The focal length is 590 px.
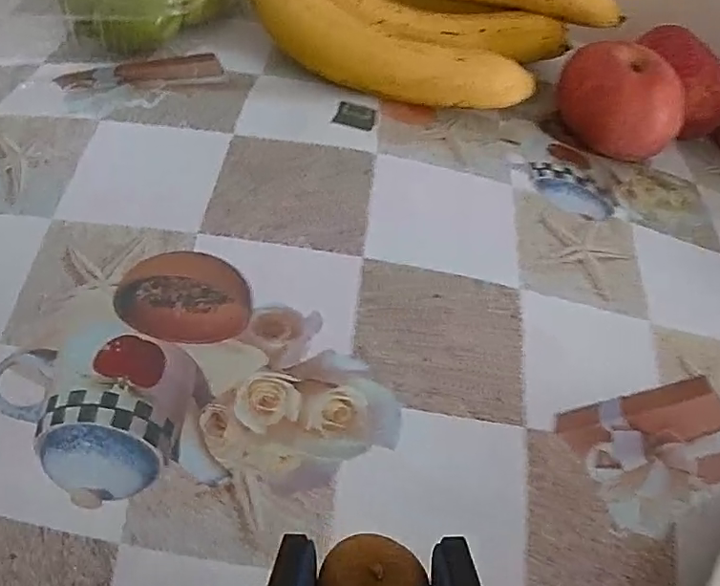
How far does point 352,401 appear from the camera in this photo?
20.0 cm

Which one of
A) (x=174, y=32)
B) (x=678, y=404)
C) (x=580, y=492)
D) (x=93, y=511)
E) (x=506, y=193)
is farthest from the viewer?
(x=174, y=32)

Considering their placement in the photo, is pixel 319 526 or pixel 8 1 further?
pixel 8 1

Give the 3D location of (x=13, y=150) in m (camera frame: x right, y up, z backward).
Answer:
(-0.164, 0.075, -0.243)

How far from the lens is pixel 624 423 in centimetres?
21.2

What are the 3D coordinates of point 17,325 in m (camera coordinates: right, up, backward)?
(-0.129, -0.007, -0.196)

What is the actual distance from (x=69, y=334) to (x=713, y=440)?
26.5 centimetres

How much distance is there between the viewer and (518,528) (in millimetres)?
182

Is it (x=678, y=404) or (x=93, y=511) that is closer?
(x=93, y=511)

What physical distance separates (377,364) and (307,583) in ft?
0.371

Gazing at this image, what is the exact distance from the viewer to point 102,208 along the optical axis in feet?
0.756

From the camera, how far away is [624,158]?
0.304 meters

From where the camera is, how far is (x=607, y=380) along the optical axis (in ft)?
0.728

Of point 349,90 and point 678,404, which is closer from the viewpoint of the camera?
point 678,404

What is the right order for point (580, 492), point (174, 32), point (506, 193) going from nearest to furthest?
point (580, 492) → point (506, 193) → point (174, 32)

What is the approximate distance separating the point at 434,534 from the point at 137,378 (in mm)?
114

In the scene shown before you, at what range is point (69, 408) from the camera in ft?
0.595

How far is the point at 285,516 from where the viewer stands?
6.82 inches

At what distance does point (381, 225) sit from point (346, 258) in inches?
0.95

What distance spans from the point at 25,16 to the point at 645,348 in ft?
1.389

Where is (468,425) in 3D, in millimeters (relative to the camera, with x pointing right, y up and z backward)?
(38, -46, -201)

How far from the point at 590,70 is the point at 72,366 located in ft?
0.938

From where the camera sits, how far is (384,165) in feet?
0.876
